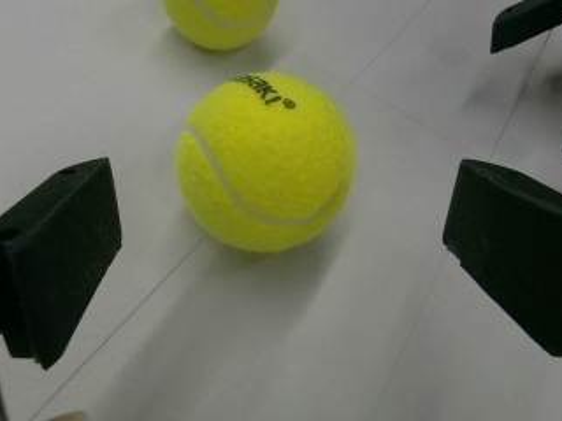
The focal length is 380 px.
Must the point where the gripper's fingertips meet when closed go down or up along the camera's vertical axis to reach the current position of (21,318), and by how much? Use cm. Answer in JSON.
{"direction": "down", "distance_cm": 2.3}

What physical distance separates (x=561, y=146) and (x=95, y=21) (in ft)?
0.974

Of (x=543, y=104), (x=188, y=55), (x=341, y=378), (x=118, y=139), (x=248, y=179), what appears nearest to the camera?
(x=248, y=179)

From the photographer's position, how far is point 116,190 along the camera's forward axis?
165 millimetres

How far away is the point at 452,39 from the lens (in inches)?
11.53

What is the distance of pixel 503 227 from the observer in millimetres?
81

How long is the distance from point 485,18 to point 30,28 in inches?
13.20

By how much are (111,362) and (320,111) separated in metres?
0.111

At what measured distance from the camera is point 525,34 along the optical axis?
239 mm

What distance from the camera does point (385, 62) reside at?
25.9 centimetres

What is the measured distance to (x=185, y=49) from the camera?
0.733ft

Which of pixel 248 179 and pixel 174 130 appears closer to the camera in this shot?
pixel 248 179

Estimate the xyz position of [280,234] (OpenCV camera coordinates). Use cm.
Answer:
(0.0, 0.8, 12.8)

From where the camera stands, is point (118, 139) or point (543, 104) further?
point (543, 104)

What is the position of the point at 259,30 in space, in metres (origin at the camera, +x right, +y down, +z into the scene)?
(-0.012, -0.101, 0.212)

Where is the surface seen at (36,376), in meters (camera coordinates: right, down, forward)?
(-0.082, 0.056, 0.122)

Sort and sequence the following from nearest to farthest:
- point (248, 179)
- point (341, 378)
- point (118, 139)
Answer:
1. point (248, 179)
2. point (341, 378)
3. point (118, 139)

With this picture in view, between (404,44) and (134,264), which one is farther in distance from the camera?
(404,44)

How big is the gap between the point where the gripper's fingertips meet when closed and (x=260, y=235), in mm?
24

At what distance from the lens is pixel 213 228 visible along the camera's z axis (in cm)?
13.2

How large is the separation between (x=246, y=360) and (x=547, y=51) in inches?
13.09

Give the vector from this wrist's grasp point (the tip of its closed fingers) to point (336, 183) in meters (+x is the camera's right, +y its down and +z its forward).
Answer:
(0.020, -0.004, 0.019)

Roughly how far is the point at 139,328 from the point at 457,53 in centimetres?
28.0

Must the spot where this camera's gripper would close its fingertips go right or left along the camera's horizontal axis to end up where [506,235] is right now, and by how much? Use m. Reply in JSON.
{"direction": "right", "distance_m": 0.048}

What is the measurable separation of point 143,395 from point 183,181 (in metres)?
0.074

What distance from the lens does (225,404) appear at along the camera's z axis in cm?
13.0

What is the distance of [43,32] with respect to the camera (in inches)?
8.19
